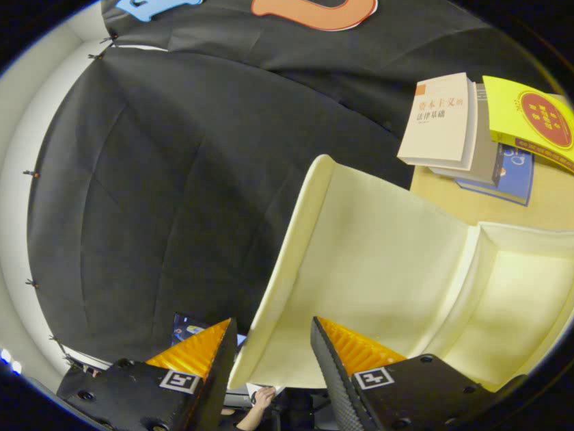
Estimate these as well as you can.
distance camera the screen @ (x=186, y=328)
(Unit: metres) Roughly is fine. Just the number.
0.69
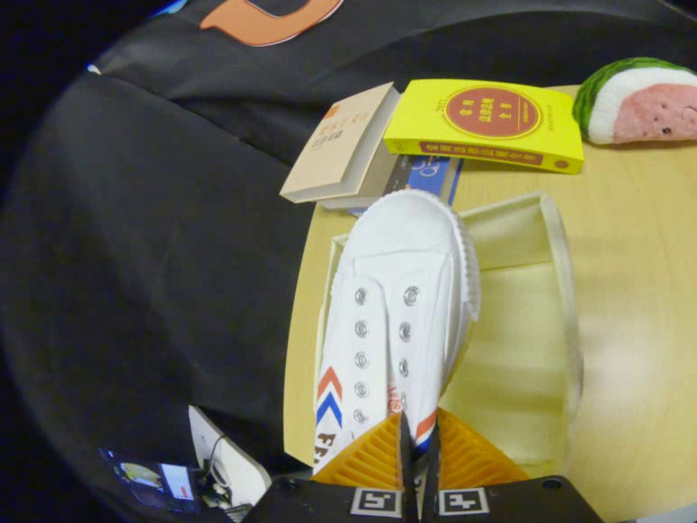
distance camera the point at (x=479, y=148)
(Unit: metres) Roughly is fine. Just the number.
0.31
